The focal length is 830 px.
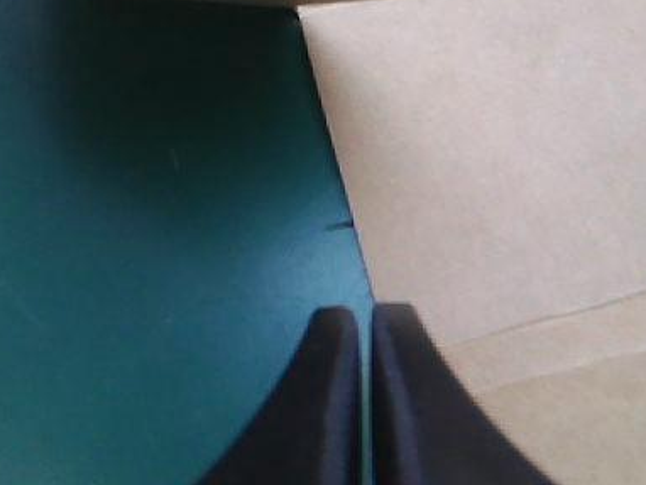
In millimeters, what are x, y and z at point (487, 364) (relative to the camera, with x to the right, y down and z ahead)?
(42, 31, 216)

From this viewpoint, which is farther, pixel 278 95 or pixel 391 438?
pixel 278 95

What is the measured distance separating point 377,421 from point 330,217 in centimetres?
12.7

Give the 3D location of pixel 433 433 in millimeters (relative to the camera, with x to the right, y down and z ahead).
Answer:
(11, 19, 85)

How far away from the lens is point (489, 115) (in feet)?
0.75

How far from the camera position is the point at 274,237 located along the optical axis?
0.741ft

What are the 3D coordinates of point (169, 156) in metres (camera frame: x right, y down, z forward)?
(-0.042, -0.024, 0.232)

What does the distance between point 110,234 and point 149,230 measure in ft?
0.03

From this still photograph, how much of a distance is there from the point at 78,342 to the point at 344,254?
72 millimetres

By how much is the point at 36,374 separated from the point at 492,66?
0.481ft

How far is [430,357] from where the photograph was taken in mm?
101

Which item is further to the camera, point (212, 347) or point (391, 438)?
point (212, 347)

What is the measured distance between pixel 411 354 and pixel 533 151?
0.14 meters

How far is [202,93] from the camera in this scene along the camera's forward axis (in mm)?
235

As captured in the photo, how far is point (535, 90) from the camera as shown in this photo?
23.0 centimetres

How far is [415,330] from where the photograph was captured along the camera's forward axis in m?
0.11

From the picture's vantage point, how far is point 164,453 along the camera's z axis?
0.22 meters

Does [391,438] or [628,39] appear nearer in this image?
[391,438]

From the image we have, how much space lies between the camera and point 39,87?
0.784 ft

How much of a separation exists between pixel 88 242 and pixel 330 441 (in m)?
0.16

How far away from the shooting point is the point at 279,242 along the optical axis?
0.23 metres
